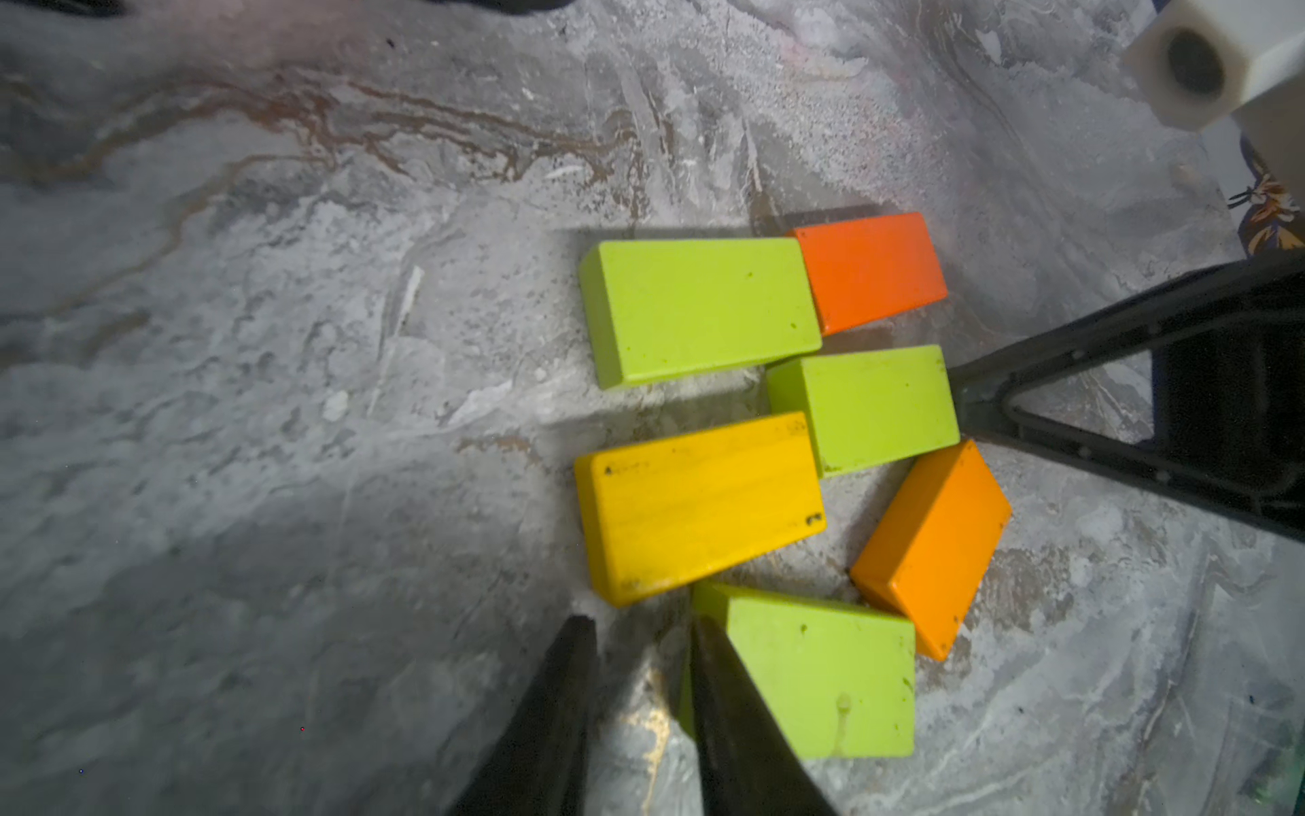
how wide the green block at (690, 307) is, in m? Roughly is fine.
0.03 m

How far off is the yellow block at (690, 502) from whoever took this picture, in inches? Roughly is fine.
4 in

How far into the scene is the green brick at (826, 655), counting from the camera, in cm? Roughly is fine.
10 cm

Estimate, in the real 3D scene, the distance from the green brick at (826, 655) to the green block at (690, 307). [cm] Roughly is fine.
8 cm

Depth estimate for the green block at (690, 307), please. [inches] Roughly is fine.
4 in

